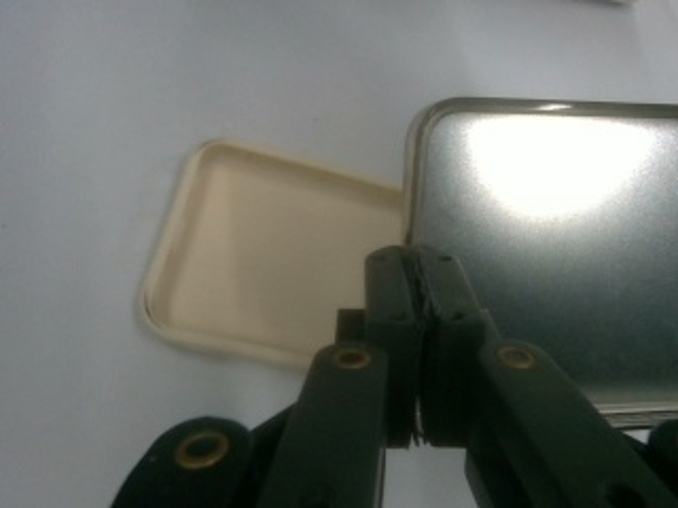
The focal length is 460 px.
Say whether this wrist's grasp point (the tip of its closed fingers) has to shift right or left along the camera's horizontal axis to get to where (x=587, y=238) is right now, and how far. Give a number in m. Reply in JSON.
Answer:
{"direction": "right", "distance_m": 0.044}

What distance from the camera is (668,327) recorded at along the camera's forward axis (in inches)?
4.50

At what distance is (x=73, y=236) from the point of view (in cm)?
16.7

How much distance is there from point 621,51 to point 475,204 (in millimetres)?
272

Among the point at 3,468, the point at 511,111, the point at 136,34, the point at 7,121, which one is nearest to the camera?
the point at 511,111

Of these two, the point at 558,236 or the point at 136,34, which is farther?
the point at 136,34

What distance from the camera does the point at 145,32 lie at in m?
0.203

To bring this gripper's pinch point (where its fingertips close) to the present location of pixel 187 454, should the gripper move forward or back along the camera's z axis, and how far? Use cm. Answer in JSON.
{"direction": "back", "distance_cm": 5.7}

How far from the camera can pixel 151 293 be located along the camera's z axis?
16.5 cm

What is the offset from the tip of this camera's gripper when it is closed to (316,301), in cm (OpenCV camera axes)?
(-2.4, 1.2, 6.8)

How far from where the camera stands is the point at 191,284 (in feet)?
0.558

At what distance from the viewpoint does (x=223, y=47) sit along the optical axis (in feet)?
0.690

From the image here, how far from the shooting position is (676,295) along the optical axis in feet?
0.367

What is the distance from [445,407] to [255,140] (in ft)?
0.503

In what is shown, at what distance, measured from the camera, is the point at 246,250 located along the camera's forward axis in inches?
7.08

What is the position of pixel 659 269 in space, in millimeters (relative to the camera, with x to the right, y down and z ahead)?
(80, 4, 109)

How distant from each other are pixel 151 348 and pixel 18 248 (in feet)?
0.184

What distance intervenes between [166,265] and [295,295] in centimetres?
4.8

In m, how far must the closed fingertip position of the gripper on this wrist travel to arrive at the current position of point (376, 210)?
0.092

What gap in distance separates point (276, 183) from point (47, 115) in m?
0.088

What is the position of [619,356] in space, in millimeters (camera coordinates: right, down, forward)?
(73, 27, 116)

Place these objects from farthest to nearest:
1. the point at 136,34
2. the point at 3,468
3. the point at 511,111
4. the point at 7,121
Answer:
the point at 136,34 > the point at 7,121 > the point at 3,468 > the point at 511,111

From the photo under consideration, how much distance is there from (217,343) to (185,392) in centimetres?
1.9

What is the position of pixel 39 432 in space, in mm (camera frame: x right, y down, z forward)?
(-91, 55, 145)

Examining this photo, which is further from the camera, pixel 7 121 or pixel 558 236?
pixel 7 121

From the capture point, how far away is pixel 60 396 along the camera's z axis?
0.149 metres

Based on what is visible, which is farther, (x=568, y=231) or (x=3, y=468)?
(x=3, y=468)
